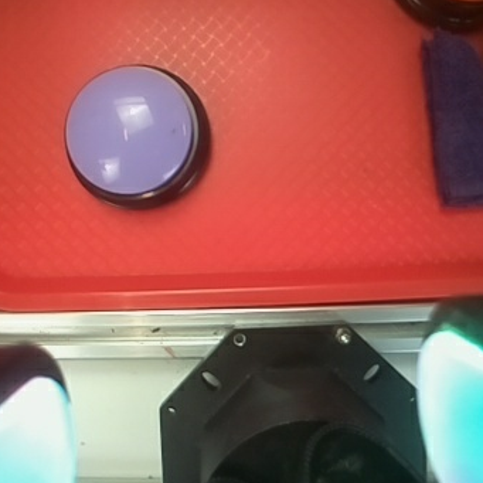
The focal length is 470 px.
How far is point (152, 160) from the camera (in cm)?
26.7
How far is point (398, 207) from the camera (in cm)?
29.9
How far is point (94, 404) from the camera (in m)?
0.302
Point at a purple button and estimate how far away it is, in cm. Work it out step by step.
Position in the image: (138, 126)
Endpoints: (67, 136), (207, 136)
Apparent span = 207 - 67 = 140 px
True span ≈ 8.1 cm
Distance = focal length × true span / apparent span = 470 × 8.1 / 140 = 27.2 cm
